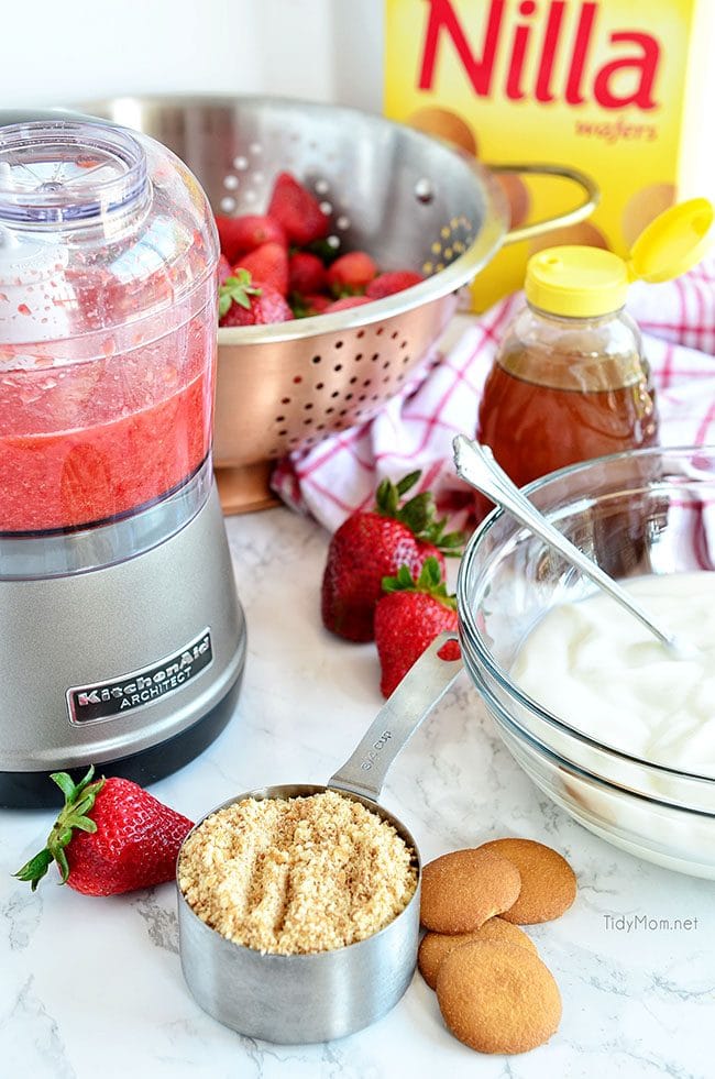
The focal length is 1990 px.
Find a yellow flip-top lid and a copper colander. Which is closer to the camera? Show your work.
Yellow flip-top lid: at (611, 272), depth ~ 75.2 cm
Copper colander: at (370, 216), depth ~ 93.4 cm
Depths: 75.2 < 93.4
Closer: yellow flip-top lid
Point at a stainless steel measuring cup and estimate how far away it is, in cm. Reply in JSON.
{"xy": [339, 970], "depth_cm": 59.5}
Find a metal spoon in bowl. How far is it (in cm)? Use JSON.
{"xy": [536, 523], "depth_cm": 70.0}
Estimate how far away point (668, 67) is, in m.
0.893
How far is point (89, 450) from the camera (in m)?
0.624
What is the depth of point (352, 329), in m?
0.761
